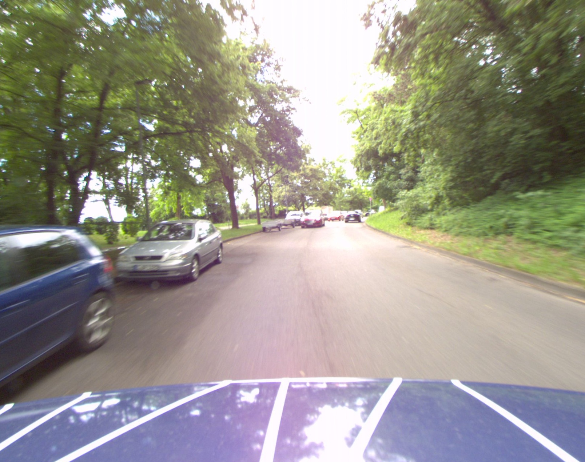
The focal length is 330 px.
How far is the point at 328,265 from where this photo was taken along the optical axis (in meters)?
9.88

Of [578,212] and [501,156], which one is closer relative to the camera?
[578,212]

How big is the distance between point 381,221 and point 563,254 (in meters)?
19.1

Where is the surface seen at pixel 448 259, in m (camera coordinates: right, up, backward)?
(4.43, -0.79, -9.59)

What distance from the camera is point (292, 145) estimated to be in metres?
27.8

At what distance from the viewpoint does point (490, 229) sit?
10.2m

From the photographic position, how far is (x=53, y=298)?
129 inches

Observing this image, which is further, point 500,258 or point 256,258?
point 256,258

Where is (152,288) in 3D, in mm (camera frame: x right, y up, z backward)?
(-3236, -1308, -7645)

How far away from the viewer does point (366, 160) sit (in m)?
33.6

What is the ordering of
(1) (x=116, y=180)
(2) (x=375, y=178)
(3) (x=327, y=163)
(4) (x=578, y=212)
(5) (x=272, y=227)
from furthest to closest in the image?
(3) (x=327, y=163) → (2) (x=375, y=178) → (5) (x=272, y=227) → (1) (x=116, y=180) → (4) (x=578, y=212)

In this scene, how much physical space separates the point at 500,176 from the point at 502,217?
240 centimetres

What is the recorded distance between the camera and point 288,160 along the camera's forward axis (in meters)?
29.9

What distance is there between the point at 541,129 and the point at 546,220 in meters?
4.26

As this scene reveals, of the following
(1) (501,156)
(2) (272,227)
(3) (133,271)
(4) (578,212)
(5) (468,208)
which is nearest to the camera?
(3) (133,271)

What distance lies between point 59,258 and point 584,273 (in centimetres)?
824

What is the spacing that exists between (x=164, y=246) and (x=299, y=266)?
3.85 meters

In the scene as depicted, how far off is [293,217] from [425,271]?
28.7 metres

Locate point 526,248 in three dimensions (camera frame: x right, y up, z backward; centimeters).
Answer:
(581, -42, -841)

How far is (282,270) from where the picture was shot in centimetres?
943

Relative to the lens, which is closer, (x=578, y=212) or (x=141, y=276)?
(x=141, y=276)

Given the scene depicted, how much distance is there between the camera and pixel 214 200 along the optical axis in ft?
185

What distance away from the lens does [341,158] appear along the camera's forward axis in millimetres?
40339
